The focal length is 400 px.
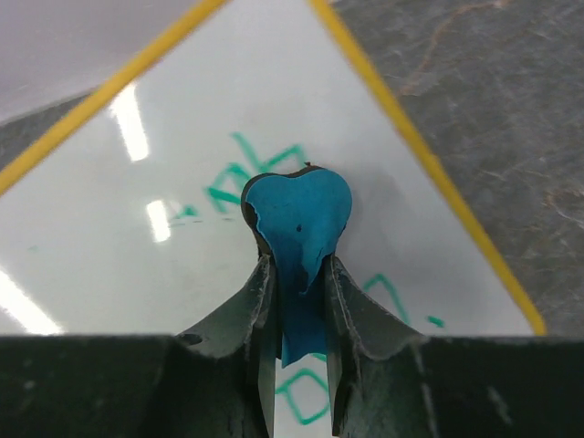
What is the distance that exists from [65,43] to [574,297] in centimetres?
51.4

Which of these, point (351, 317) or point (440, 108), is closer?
point (351, 317)

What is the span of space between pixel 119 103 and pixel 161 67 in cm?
2.0

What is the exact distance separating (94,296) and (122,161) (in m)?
0.06

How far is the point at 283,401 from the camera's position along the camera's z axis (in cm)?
17.7

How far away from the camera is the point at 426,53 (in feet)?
0.97

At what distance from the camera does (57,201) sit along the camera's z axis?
150 mm

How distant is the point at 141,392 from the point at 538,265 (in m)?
0.23

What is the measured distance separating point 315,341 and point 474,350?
0.11m

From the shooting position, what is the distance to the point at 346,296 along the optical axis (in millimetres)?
101

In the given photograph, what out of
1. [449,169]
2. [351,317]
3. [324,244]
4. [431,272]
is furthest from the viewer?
[449,169]

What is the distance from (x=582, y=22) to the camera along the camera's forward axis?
10.03 inches

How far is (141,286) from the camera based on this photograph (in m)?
0.16

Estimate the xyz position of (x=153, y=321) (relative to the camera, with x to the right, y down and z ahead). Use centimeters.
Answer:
(-5.6, 4.2, 16.2)

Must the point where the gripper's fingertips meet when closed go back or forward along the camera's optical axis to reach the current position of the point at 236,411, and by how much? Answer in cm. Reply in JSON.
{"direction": "back", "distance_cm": 9.2}

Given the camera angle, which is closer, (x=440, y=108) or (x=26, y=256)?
(x=26, y=256)

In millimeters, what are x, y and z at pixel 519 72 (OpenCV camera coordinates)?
(154, -99, 259)

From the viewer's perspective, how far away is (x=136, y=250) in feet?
0.52

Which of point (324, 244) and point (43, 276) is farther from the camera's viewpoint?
point (43, 276)

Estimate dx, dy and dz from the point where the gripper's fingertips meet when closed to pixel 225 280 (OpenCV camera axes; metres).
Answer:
(-0.031, 0.008, 0.011)

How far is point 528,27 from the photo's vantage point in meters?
0.27

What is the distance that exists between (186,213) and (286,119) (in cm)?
5.3

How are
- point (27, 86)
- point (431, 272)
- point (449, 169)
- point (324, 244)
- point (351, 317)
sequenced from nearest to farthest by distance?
point (351, 317), point (324, 244), point (431, 272), point (449, 169), point (27, 86)

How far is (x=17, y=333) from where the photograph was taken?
0.518 ft

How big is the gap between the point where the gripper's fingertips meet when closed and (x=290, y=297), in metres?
0.02

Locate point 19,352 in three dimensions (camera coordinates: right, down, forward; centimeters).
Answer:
(-2.3, 1.1, 3.4)

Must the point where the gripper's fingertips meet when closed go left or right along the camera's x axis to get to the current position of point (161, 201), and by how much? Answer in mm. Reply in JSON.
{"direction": "left", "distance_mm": 54}
